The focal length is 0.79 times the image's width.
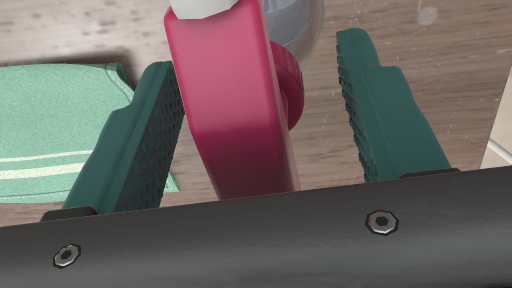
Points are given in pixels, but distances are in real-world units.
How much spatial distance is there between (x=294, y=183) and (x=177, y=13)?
53mm

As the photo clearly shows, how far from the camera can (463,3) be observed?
27.6 centimetres

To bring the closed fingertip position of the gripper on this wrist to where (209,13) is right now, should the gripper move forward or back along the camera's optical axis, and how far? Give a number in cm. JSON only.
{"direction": "back", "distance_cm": 7.0}

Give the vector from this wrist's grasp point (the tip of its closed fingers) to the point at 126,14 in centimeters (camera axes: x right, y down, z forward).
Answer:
(-9.2, -6.4, 13.7)

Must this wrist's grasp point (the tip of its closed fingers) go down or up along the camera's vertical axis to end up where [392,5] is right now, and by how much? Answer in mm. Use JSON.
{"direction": "up", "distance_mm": 68}

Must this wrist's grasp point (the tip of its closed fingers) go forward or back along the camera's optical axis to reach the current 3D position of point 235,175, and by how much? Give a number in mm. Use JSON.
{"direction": "back", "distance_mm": 47}

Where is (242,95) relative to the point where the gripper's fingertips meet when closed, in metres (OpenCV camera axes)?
(-0.003, 0.017, -0.060)

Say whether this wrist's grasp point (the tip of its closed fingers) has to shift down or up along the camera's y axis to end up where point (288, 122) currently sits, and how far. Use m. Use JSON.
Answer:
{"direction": "down", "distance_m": 0.020}

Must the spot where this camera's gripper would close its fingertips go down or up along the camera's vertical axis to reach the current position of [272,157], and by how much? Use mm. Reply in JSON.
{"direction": "down", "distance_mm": 31}

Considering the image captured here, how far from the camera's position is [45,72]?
0.31 metres

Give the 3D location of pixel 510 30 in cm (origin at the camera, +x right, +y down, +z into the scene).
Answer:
(18.1, -8.1, 28.7)

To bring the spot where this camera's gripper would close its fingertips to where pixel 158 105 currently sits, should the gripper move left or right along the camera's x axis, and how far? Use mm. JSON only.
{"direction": "left", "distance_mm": 31}

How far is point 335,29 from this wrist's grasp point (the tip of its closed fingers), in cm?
16.1

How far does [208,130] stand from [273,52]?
0.160ft

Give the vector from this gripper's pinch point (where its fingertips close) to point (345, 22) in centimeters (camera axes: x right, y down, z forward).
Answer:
(6.3, -5.8, 13.6)

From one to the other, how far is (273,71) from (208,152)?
0.03 meters

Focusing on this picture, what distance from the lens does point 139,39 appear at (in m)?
0.30

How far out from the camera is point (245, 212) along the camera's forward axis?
66mm

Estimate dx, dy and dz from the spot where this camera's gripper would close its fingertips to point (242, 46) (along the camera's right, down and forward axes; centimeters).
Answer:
(-0.3, 0.7, -6.3)

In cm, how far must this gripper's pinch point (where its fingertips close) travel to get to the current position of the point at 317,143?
21.6
